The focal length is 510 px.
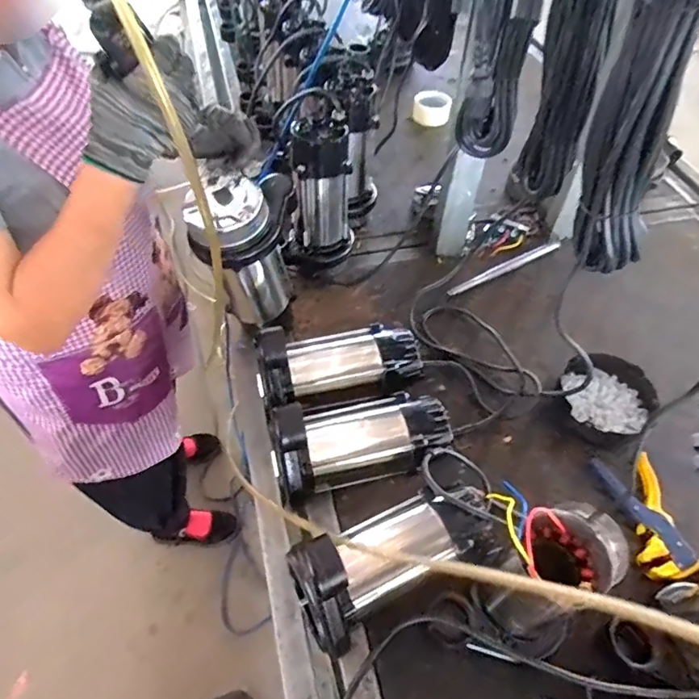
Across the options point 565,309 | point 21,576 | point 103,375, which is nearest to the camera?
point 103,375

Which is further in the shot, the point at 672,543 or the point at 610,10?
the point at 672,543

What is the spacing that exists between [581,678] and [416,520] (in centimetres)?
23.2

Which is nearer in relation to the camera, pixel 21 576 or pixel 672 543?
pixel 672 543

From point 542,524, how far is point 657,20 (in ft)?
1.471

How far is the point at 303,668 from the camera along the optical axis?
0.587 meters

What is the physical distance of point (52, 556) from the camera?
137.3 cm

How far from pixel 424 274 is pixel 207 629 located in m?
1.008

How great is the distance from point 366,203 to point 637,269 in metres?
0.547

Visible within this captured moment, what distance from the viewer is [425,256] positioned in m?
1.007

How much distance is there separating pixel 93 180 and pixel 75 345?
0.983ft

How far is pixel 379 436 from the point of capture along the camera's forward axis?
67.6 cm

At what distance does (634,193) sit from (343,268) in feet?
1.900

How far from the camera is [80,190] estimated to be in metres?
0.507

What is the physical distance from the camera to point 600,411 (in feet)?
2.566

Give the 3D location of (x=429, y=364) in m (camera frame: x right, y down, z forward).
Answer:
(0.127, 0.024, 0.822)

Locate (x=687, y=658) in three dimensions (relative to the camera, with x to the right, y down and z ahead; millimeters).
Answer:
(365, 334, 556)

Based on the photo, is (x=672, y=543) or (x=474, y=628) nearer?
(x=474, y=628)

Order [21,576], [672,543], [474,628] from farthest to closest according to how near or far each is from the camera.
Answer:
[21,576] > [672,543] > [474,628]

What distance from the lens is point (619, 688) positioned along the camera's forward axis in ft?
1.762

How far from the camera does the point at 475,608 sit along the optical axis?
0.593 m

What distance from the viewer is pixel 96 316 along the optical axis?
71.5 cm

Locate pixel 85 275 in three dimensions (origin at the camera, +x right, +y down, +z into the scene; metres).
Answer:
(-0.288, -0.081, 0.561)
